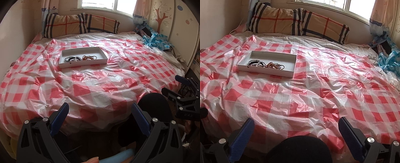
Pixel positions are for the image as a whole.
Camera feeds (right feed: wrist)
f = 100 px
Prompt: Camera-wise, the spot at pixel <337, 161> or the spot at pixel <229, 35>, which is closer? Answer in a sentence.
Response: In the depth comparison of the spot at pixel <337, 161> and the spot at pixel <229, 35>, the closer one is the spot at pixel <337, 161>.

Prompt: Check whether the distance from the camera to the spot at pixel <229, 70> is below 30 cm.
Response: No.

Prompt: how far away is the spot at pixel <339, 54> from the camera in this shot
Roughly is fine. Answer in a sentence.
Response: The camera is separated from the spot at pixel <339, 54> by 83 cm.

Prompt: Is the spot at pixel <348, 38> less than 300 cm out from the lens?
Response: Yes.

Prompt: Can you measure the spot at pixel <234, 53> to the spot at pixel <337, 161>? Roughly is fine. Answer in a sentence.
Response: The distance of the spot at pixel <234, 53> from the spot at pixel <337, 161> is about 84 cm.

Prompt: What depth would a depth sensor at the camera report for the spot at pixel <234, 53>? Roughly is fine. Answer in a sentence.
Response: The distance from the camera to the spot at pixel <234, 53> comes out to 63 cm.

